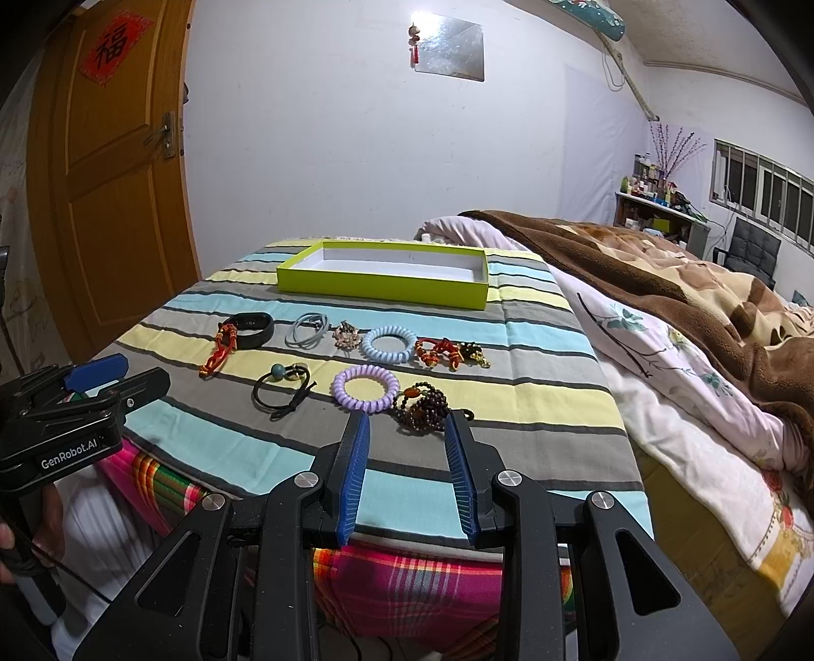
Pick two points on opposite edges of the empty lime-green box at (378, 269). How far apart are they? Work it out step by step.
Physical size ~ 29.4 cm
Opposite edges: (284, 261), (488, 280)
Size in the image = sqrt((488 - 284)**2 + (280 - 261)**2) = 205 px
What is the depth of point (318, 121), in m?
1.097
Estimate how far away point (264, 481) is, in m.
0.161
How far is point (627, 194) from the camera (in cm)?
174.6
